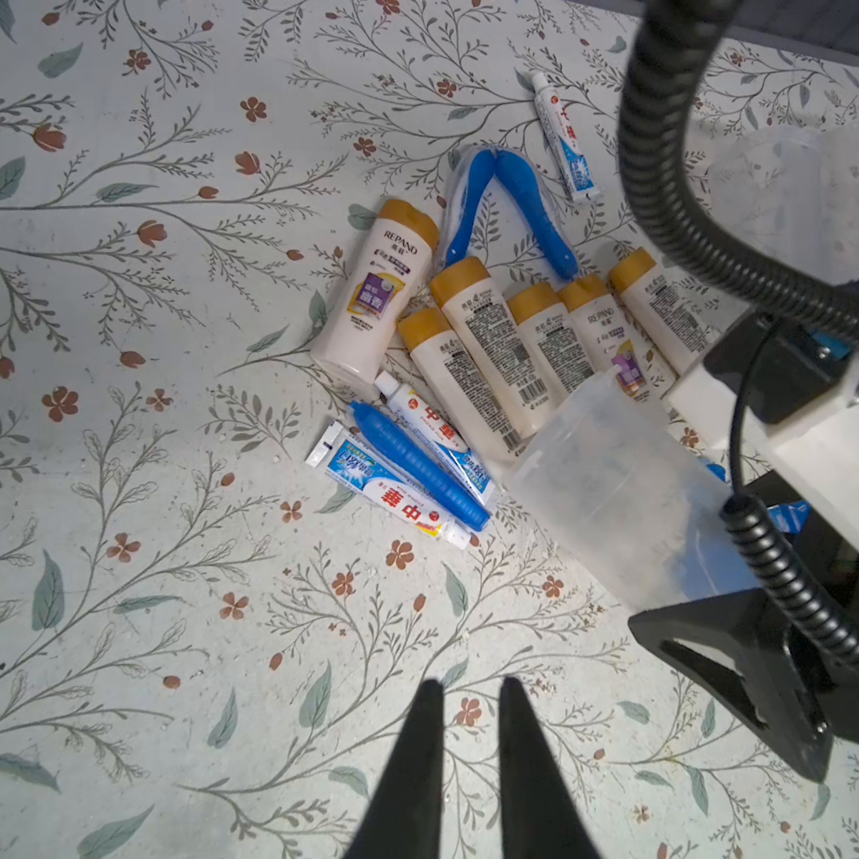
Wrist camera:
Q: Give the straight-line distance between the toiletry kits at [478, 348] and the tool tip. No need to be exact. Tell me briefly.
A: The toiletry kits at [478, 348] lies roughly 23 centimeters from the fingertips.
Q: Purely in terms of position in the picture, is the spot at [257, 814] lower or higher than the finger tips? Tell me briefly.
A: The spot at [257, 814] is lower in the picture.
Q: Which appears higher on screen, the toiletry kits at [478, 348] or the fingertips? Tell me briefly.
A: The toiletry kits at [478, 348] is higher in the frame.
